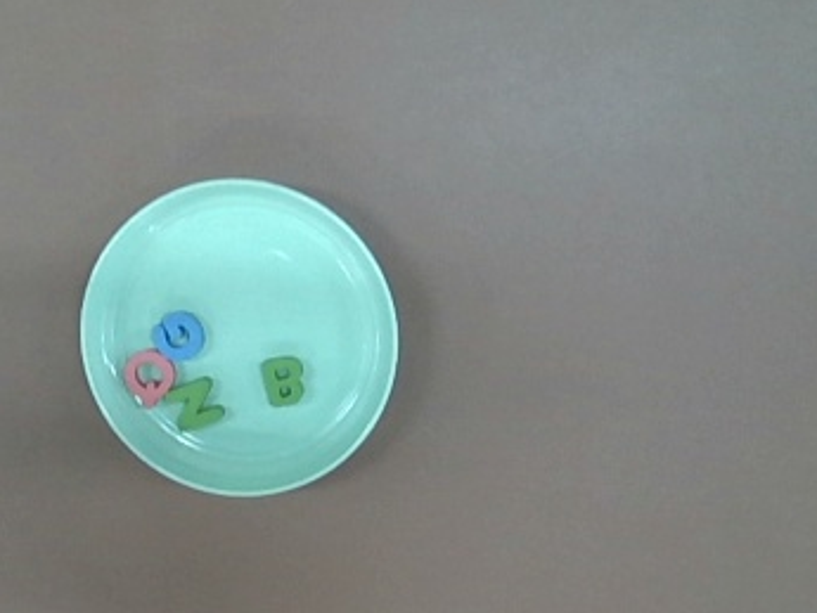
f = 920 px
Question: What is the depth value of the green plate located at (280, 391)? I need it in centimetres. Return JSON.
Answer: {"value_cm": 59.1}

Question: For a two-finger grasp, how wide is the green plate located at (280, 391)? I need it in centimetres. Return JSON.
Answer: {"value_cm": 19.8}

